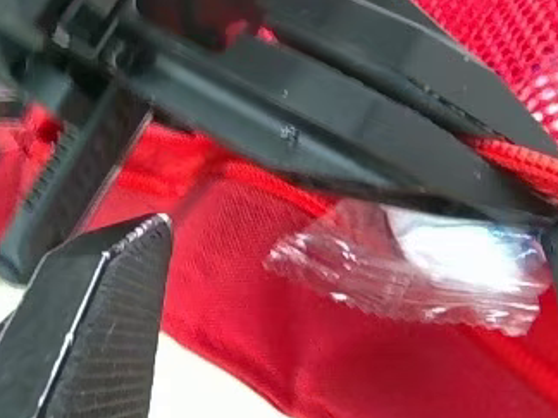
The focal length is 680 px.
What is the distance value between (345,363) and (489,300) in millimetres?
46

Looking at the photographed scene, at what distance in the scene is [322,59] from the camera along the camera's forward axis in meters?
0.10

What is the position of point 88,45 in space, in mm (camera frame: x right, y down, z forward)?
(-31, -26, 108)

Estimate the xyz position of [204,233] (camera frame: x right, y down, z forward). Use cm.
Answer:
(-1.9, 0.6, 17.0)

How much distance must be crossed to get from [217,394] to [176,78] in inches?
3.17

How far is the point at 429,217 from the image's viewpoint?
0.349 ft

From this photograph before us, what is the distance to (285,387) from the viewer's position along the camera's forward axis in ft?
0.49

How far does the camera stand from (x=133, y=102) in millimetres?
126

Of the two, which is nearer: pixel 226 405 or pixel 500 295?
pixel 500 295

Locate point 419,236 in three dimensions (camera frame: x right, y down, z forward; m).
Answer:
(0.023, 0.005, 0.110)

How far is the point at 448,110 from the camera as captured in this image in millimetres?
94

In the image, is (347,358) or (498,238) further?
(347,358)

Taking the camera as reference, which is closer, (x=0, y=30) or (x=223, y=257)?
(x=0, y=30)

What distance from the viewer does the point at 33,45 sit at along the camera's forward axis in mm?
111

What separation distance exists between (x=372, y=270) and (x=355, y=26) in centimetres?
4.7

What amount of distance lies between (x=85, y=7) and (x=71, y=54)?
0.041ft

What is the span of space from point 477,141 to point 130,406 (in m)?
0.06

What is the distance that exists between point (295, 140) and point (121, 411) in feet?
0.15

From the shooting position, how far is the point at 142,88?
0.11 m

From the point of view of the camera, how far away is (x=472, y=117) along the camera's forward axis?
0.09 meters

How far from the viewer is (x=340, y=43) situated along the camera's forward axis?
3.84 inches
